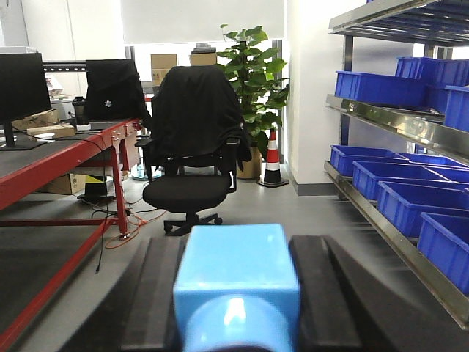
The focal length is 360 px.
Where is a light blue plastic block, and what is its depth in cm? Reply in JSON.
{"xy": [237, 286], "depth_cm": 8.0}
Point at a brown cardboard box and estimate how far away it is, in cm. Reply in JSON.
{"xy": [209, 58], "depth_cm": 327.6}
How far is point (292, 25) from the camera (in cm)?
304.7
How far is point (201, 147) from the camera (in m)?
2.310
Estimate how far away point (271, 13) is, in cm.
343.8
